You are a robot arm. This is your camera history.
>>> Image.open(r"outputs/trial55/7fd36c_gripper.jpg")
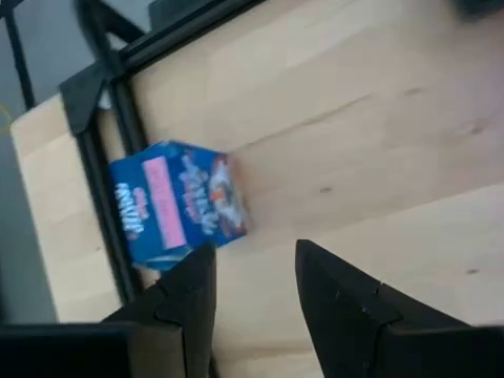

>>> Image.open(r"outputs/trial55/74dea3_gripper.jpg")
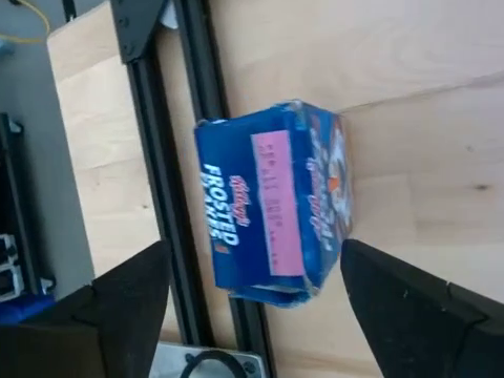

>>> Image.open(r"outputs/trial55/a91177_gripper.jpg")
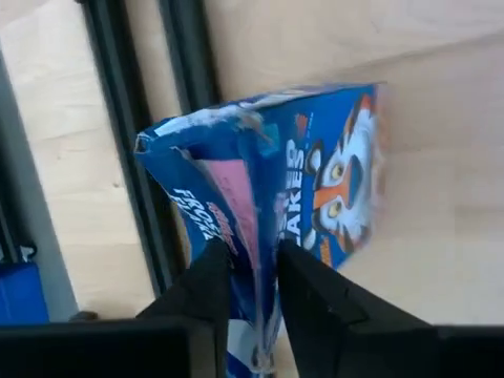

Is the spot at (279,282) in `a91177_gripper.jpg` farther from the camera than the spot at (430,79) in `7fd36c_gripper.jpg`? Nope
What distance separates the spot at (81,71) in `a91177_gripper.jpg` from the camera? 21.5 centimeters
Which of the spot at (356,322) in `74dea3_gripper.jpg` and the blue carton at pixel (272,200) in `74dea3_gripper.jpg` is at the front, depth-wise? The blue carton at pixel (272,200) in `74dea3_gripper.jpg`
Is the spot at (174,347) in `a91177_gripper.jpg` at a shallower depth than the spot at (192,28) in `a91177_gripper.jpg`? Yep
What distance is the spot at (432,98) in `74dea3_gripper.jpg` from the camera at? 20.5 centimeters
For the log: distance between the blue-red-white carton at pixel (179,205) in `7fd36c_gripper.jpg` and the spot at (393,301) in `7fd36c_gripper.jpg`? 15.2 centimeters
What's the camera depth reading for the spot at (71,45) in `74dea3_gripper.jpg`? 30.8 centimeters
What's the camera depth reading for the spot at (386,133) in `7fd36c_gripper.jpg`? 27.4 centimeters
